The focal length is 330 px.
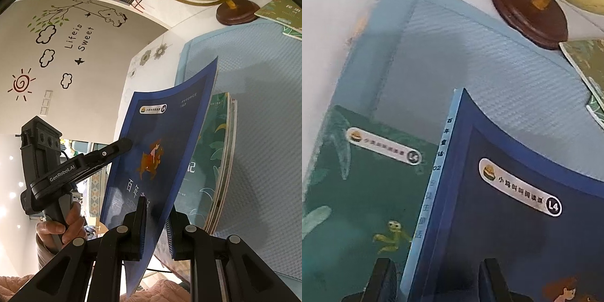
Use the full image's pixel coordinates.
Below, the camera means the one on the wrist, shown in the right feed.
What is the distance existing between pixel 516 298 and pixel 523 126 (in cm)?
27.2

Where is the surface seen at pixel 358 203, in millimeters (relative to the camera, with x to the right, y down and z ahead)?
(-60, 32, 199)

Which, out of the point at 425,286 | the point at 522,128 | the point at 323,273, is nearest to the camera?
the point at 425,286

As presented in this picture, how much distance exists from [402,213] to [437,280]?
10.3 centimetres

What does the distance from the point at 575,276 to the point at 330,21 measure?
30.4cm

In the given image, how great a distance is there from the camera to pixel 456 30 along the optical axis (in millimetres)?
356

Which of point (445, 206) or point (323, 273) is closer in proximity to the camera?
point (445, 206)

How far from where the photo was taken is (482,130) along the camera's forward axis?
5.98 inches

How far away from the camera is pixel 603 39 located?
526 millimetres

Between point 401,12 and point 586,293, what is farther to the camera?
point 401,12

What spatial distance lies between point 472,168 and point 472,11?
304 millimetres

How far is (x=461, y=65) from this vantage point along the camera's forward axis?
1.108 feet

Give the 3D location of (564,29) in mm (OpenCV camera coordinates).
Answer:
(168, -184, 449)

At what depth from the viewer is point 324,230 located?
0.601 feet

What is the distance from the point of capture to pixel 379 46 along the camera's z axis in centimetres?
29.9

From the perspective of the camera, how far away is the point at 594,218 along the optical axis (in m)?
0.16

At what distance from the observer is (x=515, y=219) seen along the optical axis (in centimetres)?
14.2
